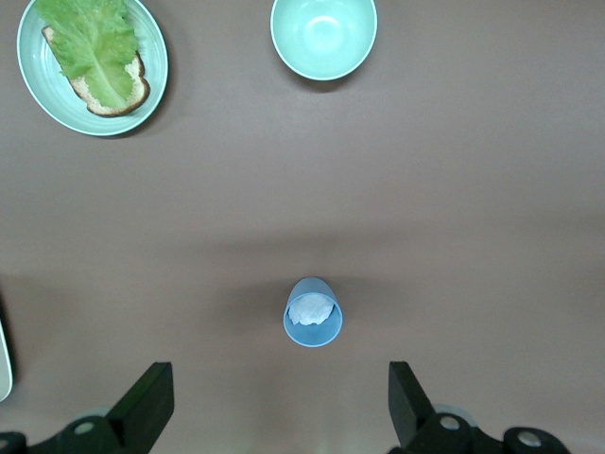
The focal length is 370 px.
> Measure the gap from the fingertips to the blue cup at (312, 335).
A. 37.0 centimetres
B. 136.4 centimetres
C. 261.7 centimetres
D. 71.0 centimetres
A. 37.0 centimetres
